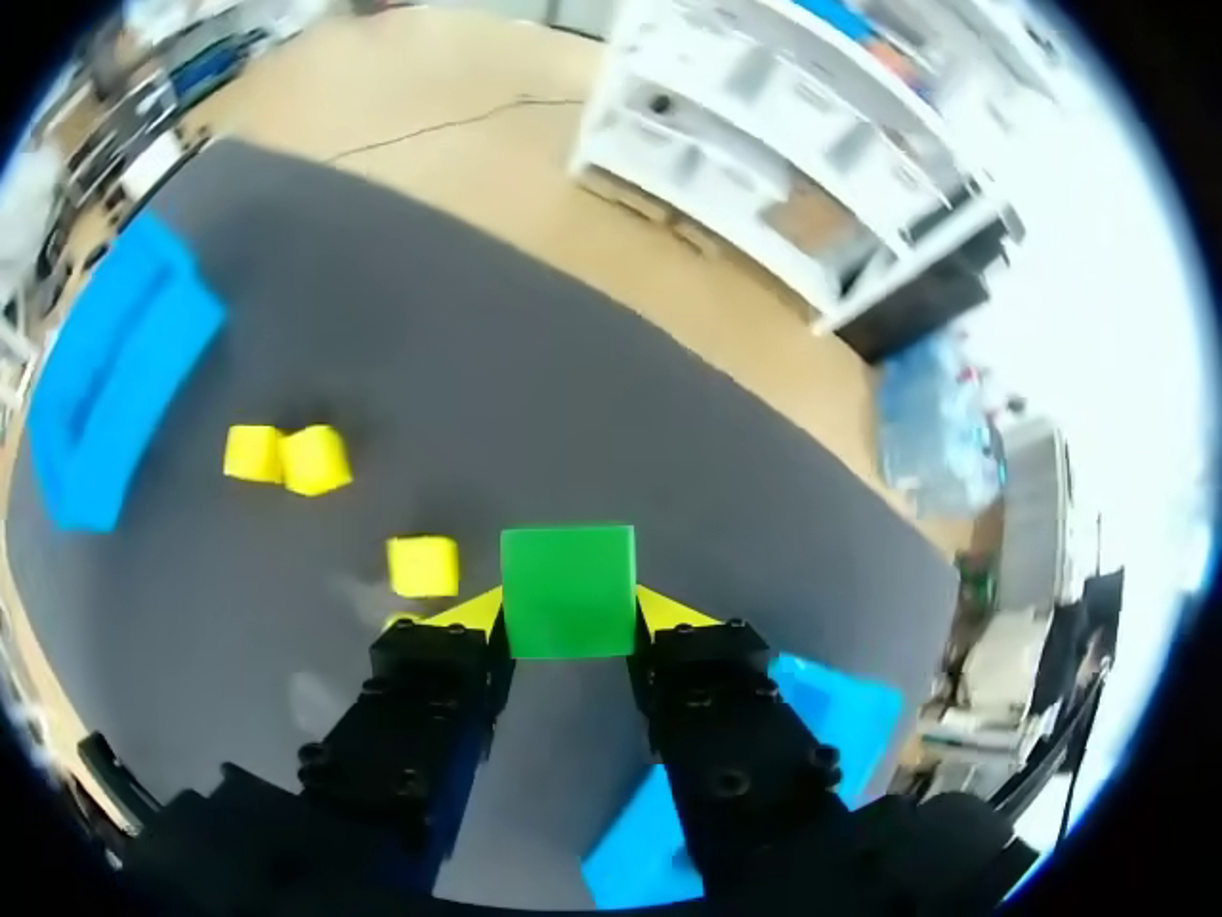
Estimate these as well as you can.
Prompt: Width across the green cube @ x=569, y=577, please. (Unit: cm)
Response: ~4.0 cm

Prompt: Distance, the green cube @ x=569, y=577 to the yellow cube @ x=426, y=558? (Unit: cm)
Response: ~10.6 cm

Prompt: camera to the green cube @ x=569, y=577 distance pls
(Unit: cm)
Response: ~11.8 cm

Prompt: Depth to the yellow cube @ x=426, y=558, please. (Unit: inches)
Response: ~7.4 in

